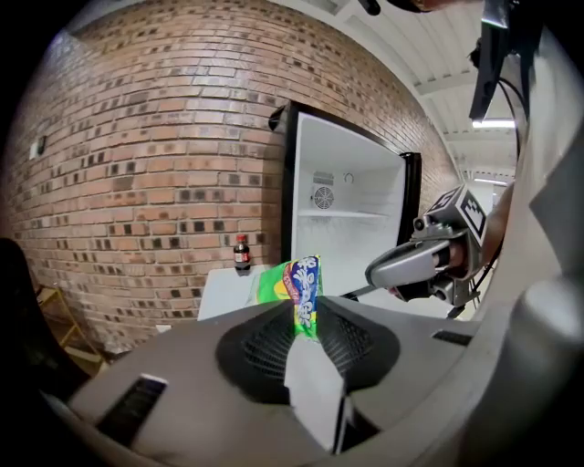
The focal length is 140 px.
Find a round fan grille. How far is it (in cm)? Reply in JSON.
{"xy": [323, 197], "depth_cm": 52.0}
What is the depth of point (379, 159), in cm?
37.5
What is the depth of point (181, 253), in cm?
46.7
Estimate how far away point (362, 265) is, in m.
0.519
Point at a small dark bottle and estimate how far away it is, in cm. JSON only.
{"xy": [240, 250], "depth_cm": 51.7}
